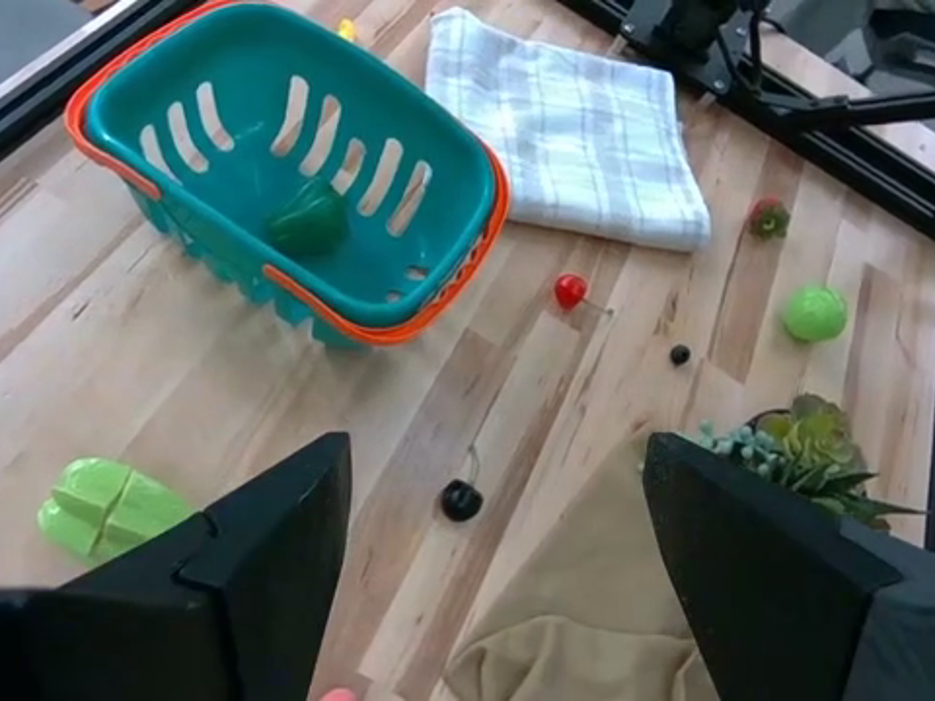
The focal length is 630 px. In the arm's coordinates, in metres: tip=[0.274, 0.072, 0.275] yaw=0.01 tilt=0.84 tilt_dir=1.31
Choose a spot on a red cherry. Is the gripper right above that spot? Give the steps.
Red cherry: at (569, 285)
Where the gripper would land: (332, 606)
Error right in the image ≈ 0.161 m
Error up in the image ≈ 0.233 m
Image right, in the arm's axes = (cos(yaw), sin(yaw)) = (cos(0.01), sin(0.01)) = (1.000, 0.010)
Image up, in the arm's axes = (-sin(yaw), cos(yaw)) = (-0.010, 1.000)
Move = error right * image right + error up * image up = 0.161 * (1.000, 0.010) + 0.233 * (-0.010, 1.000) = (0.159, 0.235) m
Goal = tip + move = (0.274, 0.072) + (0.159, 0.235) = (0.433, 0.307) m
Distance to move = sqrt(0.159^2 + 0.235^2) = 0.284 m
Lined up (within 0.02 m)? 0.284 >= 0.02, so no
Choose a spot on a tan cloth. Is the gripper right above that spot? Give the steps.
Tan cloth: at (581, 635)
Where the gripper would land: (332, 606)
Error right in the image ≈ 0.151 m
Error up in the image ≈ -0.016 m
Image right, in the arm's axes = (cos(yaw), sin(yaw)) = (cos(0.01), sin(0.01)) = (1.000, 0.010)
Image up, in the arm's axes = (-sin(yaw), cos(yaw)) = (-0.010, 1.000)
Move = error right * image right + error up * image up = 0.151 * (1.000, 0.010) + (-0.016) * (-0.010, 1.000) = (0.151, -0.014) m
Goal = tip + move = (0.274, 0.072) + (0.151, -0.014) = (0.425, 0.058) m
Distance to move = sqrt(0.151^2 + (-0.014)^2) = 0.152 m
Lined up (within 0.02 m)? 0.152 >= 0.02, so no
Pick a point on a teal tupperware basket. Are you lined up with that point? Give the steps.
Teal tupperware basket: at (197, 119)
Where the gripper would land: (332, 606)
Error right in the image ≈ -0.119 m
Error up in the image ≈ 0.296 m
Image right, in the arm's axes = (cos(yaw), sin(yaw)) = (cos(0.01), sin(0.01)) = (1.000, 0.010)
Image up, in the arm's axes = (-sin(yaw), cos(yaw)) = (-0.010, 1.000)
Move = error right * image right + error up * image up = -0.119 * (1.000, 0.010) + 0.296 * (-0.010, 1.000) = (-0.122, 0.295) m
Goal = tip + move = (0.274, 0.072) + (-0.122, 0.295) = (0.152, 0.367) m
Distance to move = sqrt((-0.122)^2 + 0.295^2) = 0.319 m
Lined up (within 0.02 m)? 0.319 >= 0.02, so no
